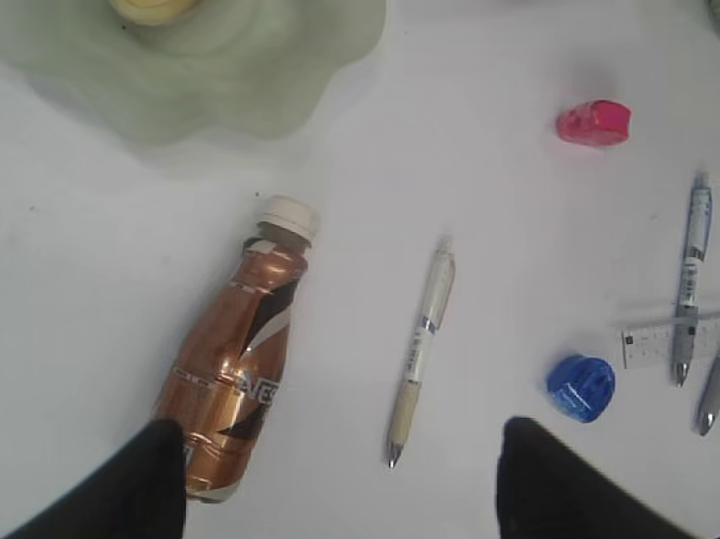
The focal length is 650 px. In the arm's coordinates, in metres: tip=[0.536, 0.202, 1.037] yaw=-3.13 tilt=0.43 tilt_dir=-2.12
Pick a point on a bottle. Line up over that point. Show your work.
Bottle: pixel (222, 382)
Spot straight below the gripper: (235, 354)
Gap right in the image ≈ -0.006 m
Gap up in the image ≈ -0.014 m
Image right, in the arm's axes = (cos(yaw), sin(yaw)) = (cos(-3.13), sin(-3.13)) = (-1.000, -0.012)
Image up, in the arm's axes = (-sin(yaw), cos(yaw)) = (0.012, -1.000)
Move = gap right × image right + gap up × image up = -0.006 × (-1.000, -0.012) + (-0.014) × (0.012, -1.000) = (0.006, 0.014) m
Target = tip + move = (0.536, 0.202) + (0.006, 0.014) = (0.542, 0.216) m
Length of the move = √(0.006² + 0.014²) = 0.015 m
Lined up to begin with (within 0.02 m)? 0.015 < 0.02, so yes
